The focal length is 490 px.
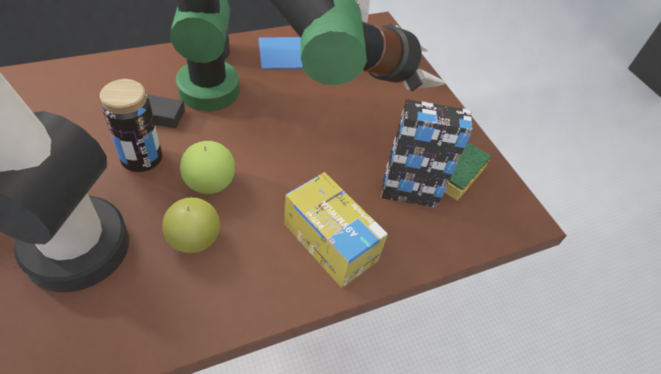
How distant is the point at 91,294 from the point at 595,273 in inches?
54.07

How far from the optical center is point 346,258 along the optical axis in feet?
1.932

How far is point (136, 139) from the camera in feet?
2.191

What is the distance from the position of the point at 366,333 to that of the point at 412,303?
0.157 m

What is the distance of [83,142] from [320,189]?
284 mm

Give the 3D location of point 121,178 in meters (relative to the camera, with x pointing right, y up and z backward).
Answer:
(-0.302, 0.013, -0.715)

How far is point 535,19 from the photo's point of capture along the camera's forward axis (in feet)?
7.543

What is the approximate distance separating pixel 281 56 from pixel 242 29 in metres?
0.445

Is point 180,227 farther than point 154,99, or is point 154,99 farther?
point 154,99

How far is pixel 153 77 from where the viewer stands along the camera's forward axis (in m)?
0.856

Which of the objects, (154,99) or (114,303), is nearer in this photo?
(114,303)

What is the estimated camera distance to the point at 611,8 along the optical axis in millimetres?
2434

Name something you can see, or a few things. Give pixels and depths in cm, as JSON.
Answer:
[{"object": "tile", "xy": [280, 52], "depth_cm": 93.1}, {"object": "jar", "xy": [131, 125], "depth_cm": 64.6}, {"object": "box", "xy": [334, 228], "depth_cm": 61.3}]

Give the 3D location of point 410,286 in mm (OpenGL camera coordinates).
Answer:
(105, -131, -652)

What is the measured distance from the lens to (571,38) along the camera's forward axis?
2.231m

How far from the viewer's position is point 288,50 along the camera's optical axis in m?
0.937

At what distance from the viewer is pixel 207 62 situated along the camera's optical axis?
0.763m
